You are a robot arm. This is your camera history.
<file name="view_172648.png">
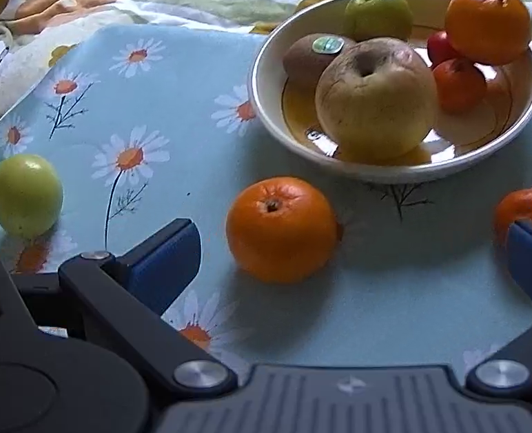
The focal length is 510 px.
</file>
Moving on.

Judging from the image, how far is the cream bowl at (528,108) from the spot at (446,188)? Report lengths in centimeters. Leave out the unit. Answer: 7.0
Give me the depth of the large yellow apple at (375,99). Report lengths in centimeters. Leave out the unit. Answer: 26.4
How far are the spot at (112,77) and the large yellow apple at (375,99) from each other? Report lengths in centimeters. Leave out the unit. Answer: 26.5
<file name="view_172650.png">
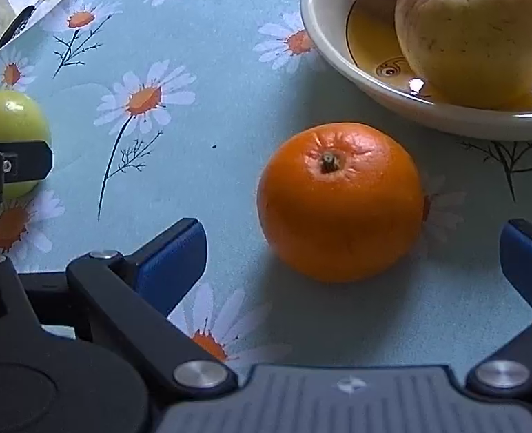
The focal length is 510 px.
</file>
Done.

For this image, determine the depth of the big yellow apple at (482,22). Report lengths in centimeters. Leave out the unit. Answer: 16.2
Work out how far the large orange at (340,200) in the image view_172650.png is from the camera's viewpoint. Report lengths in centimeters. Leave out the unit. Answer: 16.0
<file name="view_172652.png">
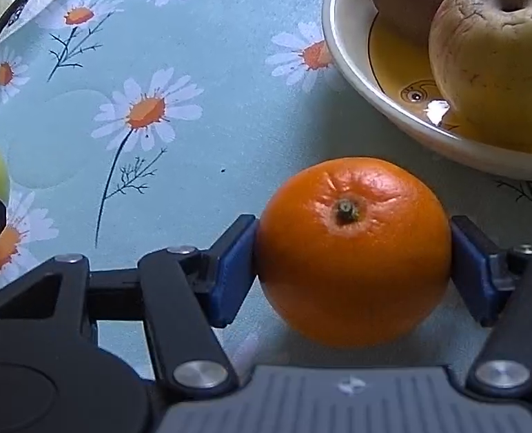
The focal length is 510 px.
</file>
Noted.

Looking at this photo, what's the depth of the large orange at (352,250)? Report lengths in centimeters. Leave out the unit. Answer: 11.6
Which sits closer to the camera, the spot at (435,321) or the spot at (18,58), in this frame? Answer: spot at (435,321)
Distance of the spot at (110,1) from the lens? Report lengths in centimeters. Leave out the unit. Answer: 33.5
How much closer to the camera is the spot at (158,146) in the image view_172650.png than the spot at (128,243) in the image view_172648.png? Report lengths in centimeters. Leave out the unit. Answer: 6.4
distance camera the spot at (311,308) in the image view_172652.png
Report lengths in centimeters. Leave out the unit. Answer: 12.2
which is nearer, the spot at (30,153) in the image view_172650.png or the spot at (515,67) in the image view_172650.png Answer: spot at (515,67) in the image view_172650.png
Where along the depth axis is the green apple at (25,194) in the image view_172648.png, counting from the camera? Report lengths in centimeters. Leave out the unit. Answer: 30.6
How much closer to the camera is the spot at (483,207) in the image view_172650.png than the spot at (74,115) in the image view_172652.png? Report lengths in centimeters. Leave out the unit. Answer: 8.2
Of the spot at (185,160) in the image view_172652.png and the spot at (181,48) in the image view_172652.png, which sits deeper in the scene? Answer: spot at (181,48) in the image view_172652.png
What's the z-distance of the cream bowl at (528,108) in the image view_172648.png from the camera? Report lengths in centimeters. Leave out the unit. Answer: 27.2
